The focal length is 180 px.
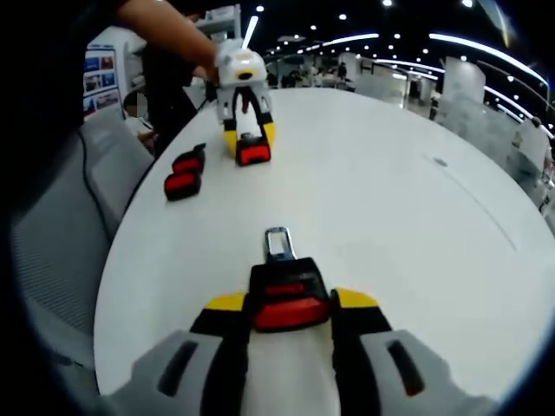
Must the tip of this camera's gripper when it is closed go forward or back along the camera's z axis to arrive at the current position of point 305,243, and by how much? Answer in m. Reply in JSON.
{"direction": "forward", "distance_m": 0.042}

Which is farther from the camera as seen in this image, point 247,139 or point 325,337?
point 247,139

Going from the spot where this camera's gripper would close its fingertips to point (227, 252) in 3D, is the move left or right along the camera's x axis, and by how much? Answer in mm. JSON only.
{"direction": "left", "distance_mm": 56}

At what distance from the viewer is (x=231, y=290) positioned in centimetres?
13.4

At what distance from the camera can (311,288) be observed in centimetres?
10.3

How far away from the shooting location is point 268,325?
3.68 inches

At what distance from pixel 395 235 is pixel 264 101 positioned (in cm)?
28.8

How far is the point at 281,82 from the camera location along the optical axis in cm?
447.8

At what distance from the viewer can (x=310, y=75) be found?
430.7cm

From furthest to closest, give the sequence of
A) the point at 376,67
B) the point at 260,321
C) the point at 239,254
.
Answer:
the point at 376,67 → the point at 239,254 → the point at 260,321

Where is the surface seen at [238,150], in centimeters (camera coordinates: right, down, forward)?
(-7.1, -9.5, 26.8)

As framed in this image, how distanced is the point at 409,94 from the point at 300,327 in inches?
246.02

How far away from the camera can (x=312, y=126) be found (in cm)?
43.0

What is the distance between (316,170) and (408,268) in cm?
18.4

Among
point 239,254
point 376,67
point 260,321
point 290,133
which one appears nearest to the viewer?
point 260,321

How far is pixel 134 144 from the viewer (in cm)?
29.7

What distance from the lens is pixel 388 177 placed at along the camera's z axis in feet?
0.812

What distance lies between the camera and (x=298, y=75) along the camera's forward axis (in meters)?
4.394

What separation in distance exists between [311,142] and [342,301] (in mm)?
318

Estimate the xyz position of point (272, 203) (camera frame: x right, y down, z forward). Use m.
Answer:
(-0.013, -0.009, 0.211)

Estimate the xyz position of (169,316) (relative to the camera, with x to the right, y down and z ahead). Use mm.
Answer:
(-95, 88, 112)

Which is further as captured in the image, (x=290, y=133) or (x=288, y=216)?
(x=290, y=133)

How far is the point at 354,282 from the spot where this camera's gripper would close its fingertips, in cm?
5.5

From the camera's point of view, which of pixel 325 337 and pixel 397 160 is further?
pixel 397 160

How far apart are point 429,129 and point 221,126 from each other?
80.8cm

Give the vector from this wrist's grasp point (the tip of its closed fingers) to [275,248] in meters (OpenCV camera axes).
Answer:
(-0.011, -0.029, 0.032)

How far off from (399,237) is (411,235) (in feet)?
0.062
